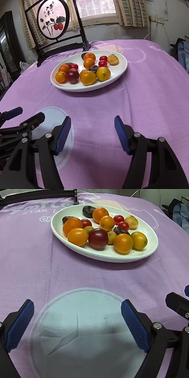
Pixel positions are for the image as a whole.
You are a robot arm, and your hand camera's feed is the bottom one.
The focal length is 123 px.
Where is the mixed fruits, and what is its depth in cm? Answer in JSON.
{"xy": [98, 238], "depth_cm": 21.2}
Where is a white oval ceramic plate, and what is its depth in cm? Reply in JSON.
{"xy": [116, 257], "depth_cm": 17.8}
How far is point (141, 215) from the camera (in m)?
0.37
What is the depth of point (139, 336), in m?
0.07
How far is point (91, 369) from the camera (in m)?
0.10
